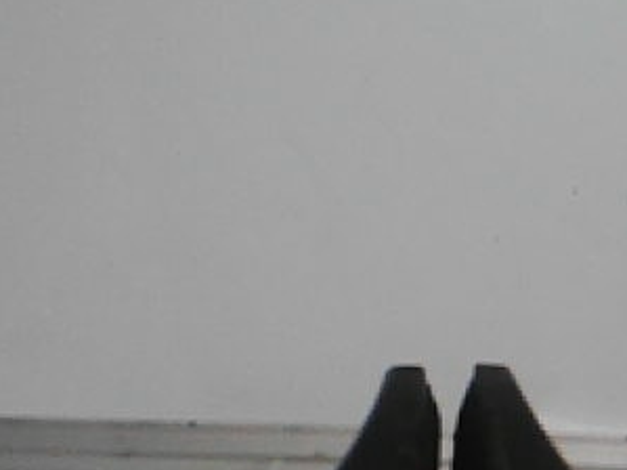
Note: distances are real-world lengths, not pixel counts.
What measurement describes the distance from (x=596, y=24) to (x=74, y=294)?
198 millimetres

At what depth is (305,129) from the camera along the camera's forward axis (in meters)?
0.354

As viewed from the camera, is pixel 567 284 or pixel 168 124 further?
pixel 168 124

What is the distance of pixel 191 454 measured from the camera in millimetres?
337

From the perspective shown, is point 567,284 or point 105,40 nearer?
point 567,284

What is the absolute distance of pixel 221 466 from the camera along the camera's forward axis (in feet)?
1.094

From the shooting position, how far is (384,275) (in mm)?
341

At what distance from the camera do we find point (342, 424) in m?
0.335

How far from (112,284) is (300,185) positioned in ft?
0.225

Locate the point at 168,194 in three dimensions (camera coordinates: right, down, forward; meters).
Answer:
(-0.048, -0.014, 0.356)

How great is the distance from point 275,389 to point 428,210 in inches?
2.96

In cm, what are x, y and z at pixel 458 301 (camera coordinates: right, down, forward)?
(4.7, 2.2, 33.6)

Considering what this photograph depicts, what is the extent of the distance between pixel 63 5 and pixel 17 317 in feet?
0.357

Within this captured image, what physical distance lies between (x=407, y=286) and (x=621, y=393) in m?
0.076

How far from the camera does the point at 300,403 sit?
1.107 feet

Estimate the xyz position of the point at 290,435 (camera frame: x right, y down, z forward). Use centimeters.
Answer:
(-0.7, 6.2, 33.5)

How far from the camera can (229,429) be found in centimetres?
33.9

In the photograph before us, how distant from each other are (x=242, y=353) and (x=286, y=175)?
0.060 meters

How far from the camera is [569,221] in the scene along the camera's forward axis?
336 mm

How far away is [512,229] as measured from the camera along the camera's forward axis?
33.8 centimetres
